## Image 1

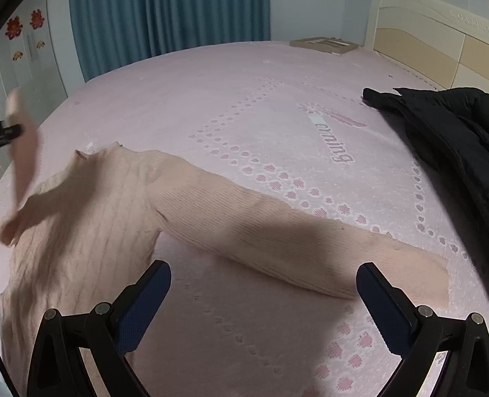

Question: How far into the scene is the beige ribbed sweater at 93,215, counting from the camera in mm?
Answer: 257 mm.

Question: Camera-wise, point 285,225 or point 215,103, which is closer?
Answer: Point 285,225.

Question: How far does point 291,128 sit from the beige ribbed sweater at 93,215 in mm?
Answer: 356 mm.

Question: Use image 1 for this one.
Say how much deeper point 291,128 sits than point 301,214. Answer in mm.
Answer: 129 mm.

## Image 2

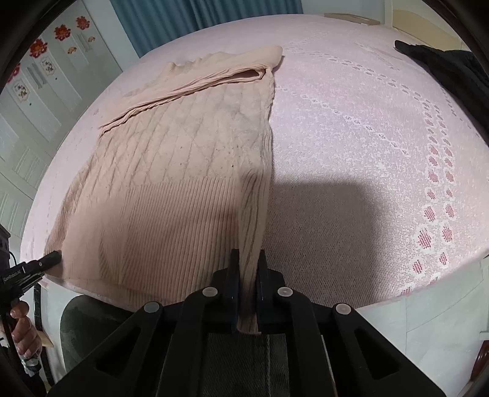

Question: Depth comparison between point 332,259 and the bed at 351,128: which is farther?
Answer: The bed at 351,128.

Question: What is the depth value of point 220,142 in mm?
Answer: 158 mm.

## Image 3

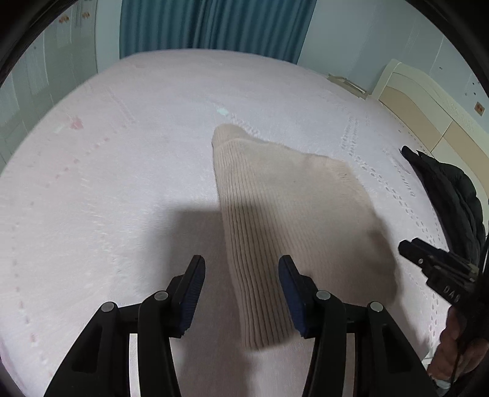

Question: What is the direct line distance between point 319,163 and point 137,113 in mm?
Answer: 382 mm.

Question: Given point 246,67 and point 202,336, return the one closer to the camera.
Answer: Point 202,336.

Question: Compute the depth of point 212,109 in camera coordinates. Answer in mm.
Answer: 373 mm.

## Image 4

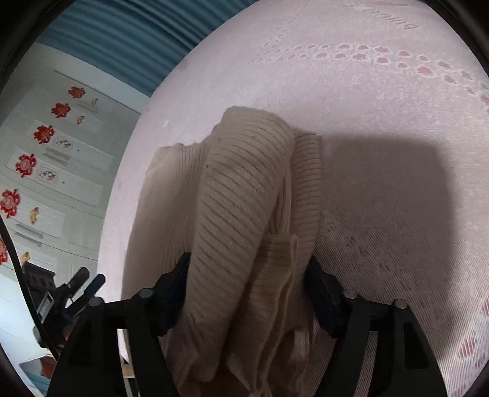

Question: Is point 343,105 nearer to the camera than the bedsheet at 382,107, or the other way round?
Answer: The bedsheet at 382,107.

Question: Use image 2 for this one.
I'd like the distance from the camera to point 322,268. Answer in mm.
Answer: 102 mm.

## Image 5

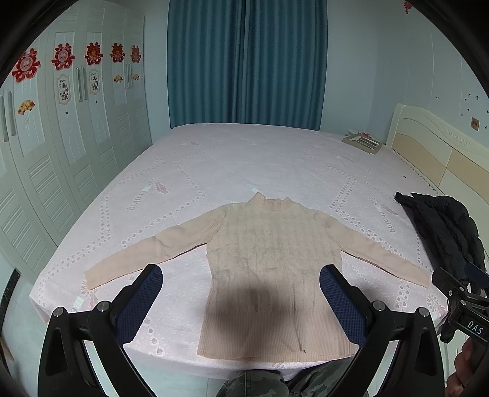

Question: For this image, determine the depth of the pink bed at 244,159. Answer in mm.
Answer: 903 mm.

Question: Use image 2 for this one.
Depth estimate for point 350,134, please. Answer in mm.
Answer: 145 mm.

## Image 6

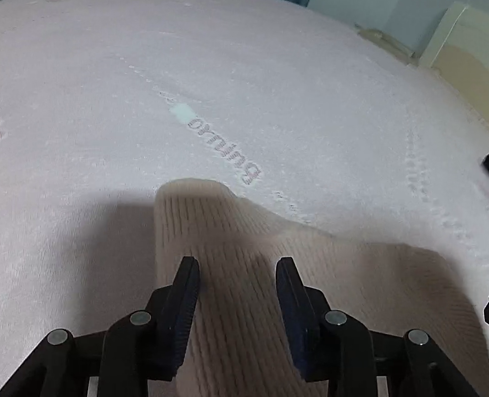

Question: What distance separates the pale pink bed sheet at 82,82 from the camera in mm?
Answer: 269 mm.

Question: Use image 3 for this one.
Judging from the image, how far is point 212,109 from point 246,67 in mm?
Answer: 523 mm.

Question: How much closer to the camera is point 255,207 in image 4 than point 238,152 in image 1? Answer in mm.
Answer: 260 mm.

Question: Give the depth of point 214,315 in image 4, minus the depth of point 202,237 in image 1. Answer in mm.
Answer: -166 mm.

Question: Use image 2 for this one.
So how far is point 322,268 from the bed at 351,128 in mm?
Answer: 132 mm.

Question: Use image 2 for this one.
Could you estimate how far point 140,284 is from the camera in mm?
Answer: 114 mm.

